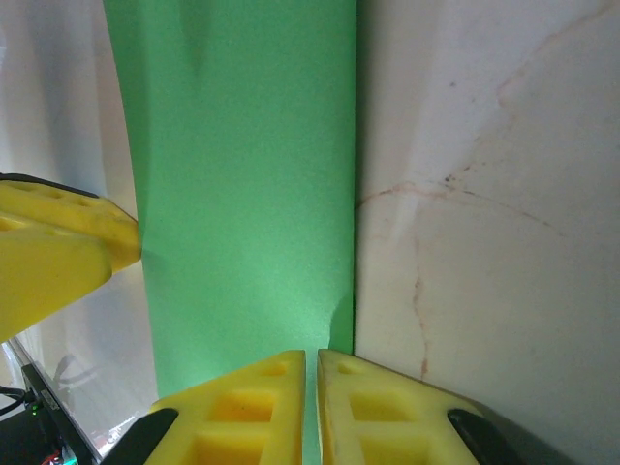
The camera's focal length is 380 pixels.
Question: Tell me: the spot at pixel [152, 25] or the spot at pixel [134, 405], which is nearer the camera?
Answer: the spot at pixel [152, 25]

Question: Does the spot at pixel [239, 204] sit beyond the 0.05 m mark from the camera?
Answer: yep

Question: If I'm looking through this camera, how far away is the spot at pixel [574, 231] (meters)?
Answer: around 0.052 m

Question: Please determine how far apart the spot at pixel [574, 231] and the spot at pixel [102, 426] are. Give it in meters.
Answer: around 0.324 m

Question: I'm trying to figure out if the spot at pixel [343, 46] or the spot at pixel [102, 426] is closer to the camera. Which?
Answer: the spot at pixel [343, 46]

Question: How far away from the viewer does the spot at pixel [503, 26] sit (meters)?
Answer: around 0.052 m

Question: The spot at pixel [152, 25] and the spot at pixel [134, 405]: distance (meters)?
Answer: around 0.192 m

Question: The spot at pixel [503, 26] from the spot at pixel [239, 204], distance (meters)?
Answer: around 0.069 m

